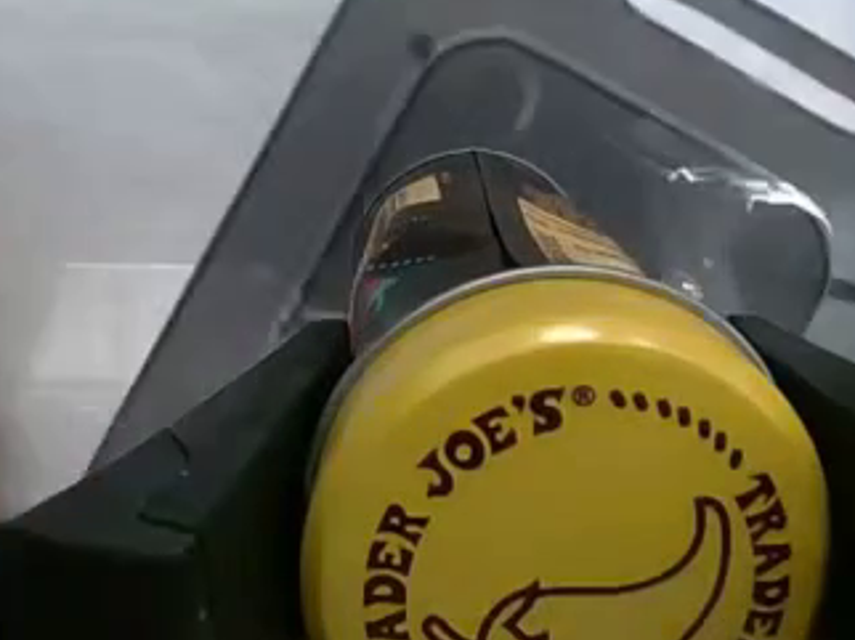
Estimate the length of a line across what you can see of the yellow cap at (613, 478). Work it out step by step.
True size ≈ 4.2 cm
Opposite edges: (317, 478), (821, 478)
Apparent size = 821 − 317 = 504 px
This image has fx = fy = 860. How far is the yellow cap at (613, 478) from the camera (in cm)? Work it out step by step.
Distance = focal length × true size ÷ apparent size = 860 × 4.2 ÷ 504 = 7.2 cm
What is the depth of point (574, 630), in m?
0.07
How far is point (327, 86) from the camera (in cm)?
22.2
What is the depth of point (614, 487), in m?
0.07
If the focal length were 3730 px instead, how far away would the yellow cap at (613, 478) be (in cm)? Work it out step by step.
Distance = focal length × true size ÷ apparent size = 3730 × 4.2 ÷ 504 = 31.1 cm
